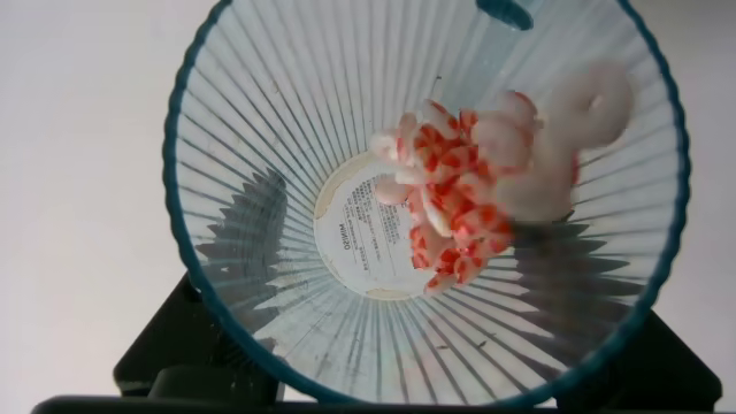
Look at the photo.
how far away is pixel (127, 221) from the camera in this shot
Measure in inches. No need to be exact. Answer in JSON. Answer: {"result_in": 12}
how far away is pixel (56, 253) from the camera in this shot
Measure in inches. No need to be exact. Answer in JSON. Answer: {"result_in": 12}
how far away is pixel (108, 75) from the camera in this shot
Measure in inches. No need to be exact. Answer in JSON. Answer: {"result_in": 11}
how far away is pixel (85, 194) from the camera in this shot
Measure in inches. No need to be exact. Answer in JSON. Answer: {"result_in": 12}
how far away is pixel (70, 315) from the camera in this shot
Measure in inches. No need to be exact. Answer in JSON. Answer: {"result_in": 13}
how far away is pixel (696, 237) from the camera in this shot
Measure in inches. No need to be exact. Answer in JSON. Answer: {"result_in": 11}
